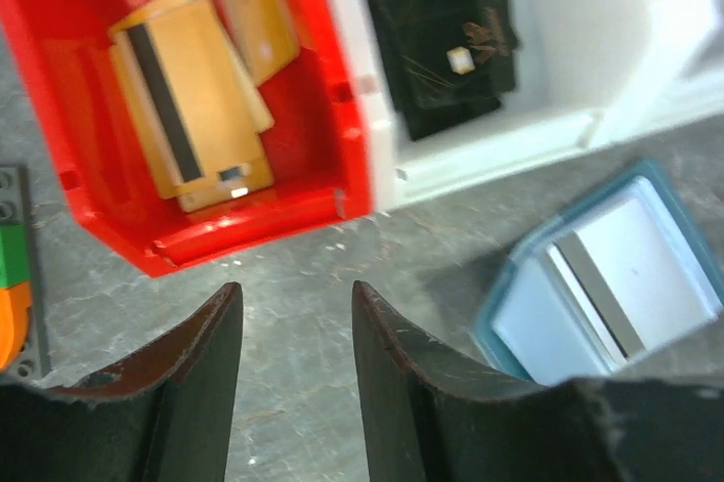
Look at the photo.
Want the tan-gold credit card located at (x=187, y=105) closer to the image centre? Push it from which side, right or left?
Left.

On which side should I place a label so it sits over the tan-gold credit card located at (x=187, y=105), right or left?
Left.

